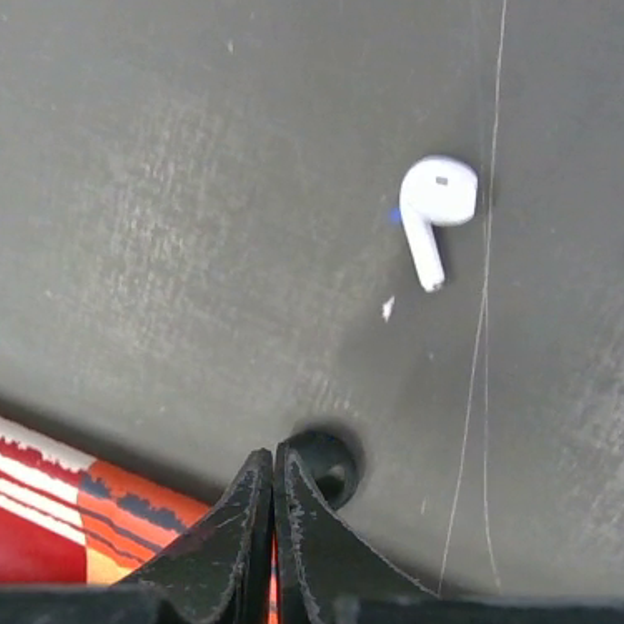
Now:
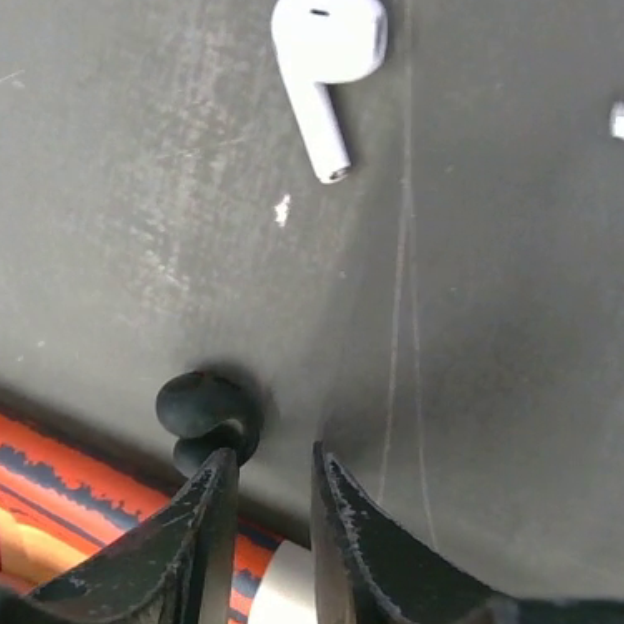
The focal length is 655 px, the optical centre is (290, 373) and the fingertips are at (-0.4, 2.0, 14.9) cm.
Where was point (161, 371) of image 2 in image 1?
[271, 431]
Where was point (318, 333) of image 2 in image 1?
[409, 399]
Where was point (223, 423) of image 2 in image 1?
[331, 469]
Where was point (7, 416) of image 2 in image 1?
[126, 470]
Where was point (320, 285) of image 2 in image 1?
[413, 363]
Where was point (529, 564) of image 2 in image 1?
[567, 575]
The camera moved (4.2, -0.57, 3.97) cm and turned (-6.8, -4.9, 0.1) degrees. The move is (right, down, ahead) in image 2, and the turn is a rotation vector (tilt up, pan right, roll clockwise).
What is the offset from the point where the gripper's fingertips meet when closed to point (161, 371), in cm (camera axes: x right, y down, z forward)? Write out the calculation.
Same point in image 1: (271, 431)
Lens distortion: small
Corrected for the turn = (271, 431) rotated by (6.8, 4.9, -0.1) degrees = (327, 353)
Parallax in x = 327 - 161 = 166 px
Pixels from centre = 327 - 290 = 37 px
Depth = (focal length × move right - pixels from centre × move ahead) / parallax = (655 × 4.2 - 37 × 3.97) / 166 = (2751 - 146.89) / 166 = 2604.11 / 166 = 15.7 cm
Right of the camera = (x - centre x) × depth / focal length = (161 - 290) × 15.7 / 655 = -3.1 cm
Down from the camera = (y - centre y) × depth / focal length = (371 - 373) × 15.7 / 655 = 0.0 cm
From the fingertips = (right, down, depth) - fingertips = (-3.1, 0.0, 15.7) - (-0.4, 2.0, 14.9) = (-2.7, -2.0, 0.8) cm
Between the fingers? no
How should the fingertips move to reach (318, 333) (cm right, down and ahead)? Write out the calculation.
Same point in image 1: (409, 399)
Lens distortion: small
Corrected for the turn = (409, 399) rotated by (6.8, 4.9, -0.1) degrees = (468, 321)
Parallax in x = 468 - 318 = 150 px
Pixels from centre = 468 - 290 = 178 px
Depth = (focal length × move right - pixels from centre × move ahead) / parallax = (655 × 4.2 - 178 × 3.97) / 150 = (2751 - 706.66) / 150 = 2044.34 / 150 = 13.6 cm
Right of the camera = (x - centre x) × depth / focal length = (318 - 290) × 13.6 / 655 = 0.6 cm
Down from the camera = (y - centre y) × depth / focal length = (333 - 373) × 13.6 / 655 = -0.8 cm
From the fingertips = (right, down, depth) - fingertips = (0.6, -0.8, 13.6) - (-0.4, 2.0, 14.9) = (1.0, -2.8, -1.3) cm
Between the fingers? no
